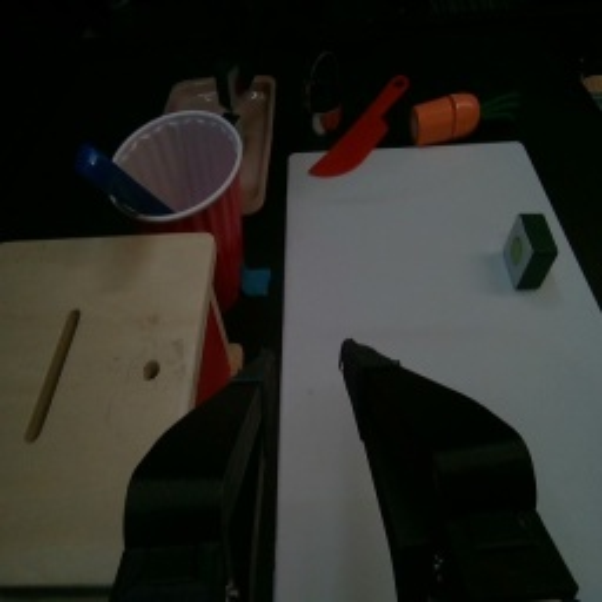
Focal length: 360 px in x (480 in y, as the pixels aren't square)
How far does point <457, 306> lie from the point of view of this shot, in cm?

29.9 centimeters

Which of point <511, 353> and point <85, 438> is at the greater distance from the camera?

Point <511, 353>

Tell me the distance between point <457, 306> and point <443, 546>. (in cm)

24.9 centimeters

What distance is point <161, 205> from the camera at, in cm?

24.3 centimeters

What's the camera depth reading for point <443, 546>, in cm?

7.3 centimeters

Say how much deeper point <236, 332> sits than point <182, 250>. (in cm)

9.2 centimeters

